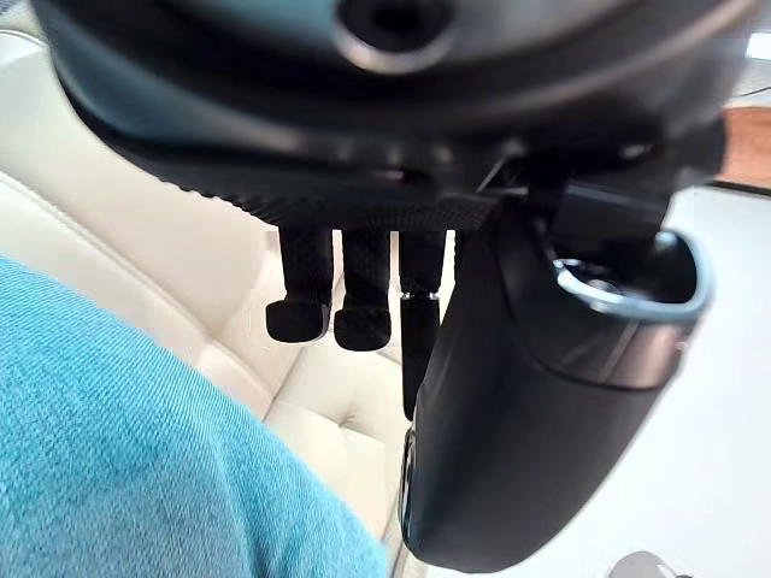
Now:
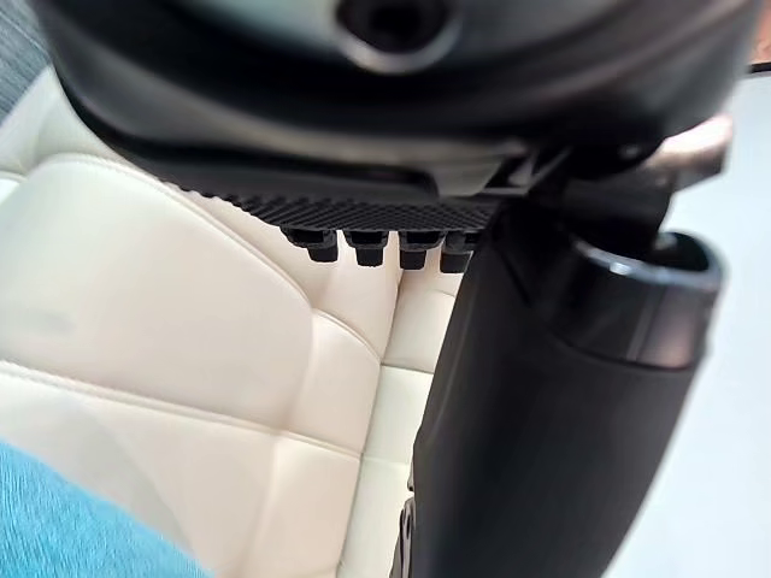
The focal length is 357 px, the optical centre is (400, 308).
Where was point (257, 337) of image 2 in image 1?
[217, 244]
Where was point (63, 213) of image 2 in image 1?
hidden
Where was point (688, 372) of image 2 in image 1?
on the gripper
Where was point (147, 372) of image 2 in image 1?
[126, 229]
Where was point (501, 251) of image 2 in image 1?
on the gripper
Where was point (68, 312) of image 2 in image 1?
[79, 155]
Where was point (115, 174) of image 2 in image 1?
hidden
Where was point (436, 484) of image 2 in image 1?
on the gripper
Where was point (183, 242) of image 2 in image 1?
hidden
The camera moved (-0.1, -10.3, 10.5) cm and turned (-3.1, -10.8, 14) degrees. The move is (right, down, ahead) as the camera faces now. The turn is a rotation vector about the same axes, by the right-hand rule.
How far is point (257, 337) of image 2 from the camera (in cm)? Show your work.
Same point in image 1: (217, 244)
Lens distortion: small
Corrected for the turn = (217, 244) rotated by (3.1, 10.8, -14) degrees = (282, 265)
Shift in y = 265 - 337 = -72 px
Pixels from centre = 265 - 308 = -43 px
Depth = (focal length · move down - pixels from centre · move ahead) / shift = (357 · (-10.3) - (-43) · 10.5) / (-72) = (-3677.1 - (-451.5)) / (-72) = -3225.6 / (-72) = 44.8 cm
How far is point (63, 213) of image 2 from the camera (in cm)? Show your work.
Same point in image 1: hidden, so can't triangulate
Depth ≈ 31.4 cm
